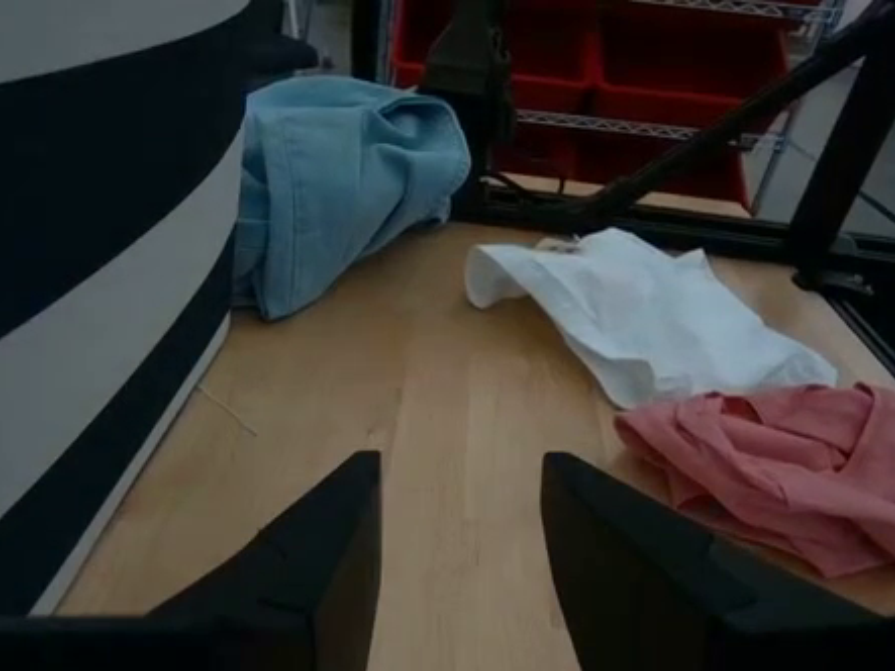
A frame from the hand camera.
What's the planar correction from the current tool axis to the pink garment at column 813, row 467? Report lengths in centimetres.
right: 20.5cm and down: 11.1cm
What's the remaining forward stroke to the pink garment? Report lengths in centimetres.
21.1cm
